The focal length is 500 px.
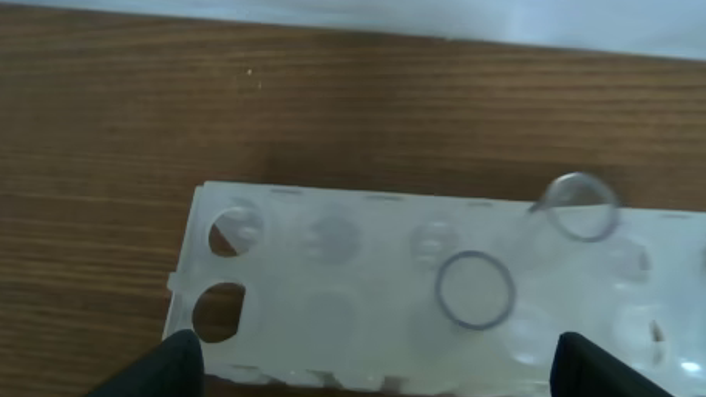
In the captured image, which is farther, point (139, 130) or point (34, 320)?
point (139, 130)

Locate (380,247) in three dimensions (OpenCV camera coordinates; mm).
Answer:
(9, 15, 153)

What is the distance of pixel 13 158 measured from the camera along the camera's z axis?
0.892 feet

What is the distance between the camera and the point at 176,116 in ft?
0.919

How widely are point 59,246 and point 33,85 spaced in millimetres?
105

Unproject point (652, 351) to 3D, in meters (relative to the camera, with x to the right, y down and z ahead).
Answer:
(0.087, 0.044, 0.141)

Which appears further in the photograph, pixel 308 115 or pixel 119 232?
pixel 308 115

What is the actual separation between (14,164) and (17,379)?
111 mm

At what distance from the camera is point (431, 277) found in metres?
0.150

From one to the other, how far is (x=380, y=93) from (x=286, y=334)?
17.3cm

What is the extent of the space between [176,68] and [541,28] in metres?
0.215

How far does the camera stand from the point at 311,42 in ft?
0.984

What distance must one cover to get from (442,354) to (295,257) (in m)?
0.052

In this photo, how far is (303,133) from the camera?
274 millimetres

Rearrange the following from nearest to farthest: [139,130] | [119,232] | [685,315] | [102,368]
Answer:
[685,315] → [102,368] → [119,232] → [139,130]

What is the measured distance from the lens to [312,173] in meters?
0.264

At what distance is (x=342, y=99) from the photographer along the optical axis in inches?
11.14

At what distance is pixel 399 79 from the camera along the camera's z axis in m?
0.288

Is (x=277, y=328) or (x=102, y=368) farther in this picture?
(x=102, y=368)

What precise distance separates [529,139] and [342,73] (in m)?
0.113

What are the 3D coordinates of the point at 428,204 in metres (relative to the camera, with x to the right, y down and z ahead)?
(0.024, 0.002, 0.158)

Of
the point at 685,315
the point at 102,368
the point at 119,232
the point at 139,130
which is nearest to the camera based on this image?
the point at 685,315

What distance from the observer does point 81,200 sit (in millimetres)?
261
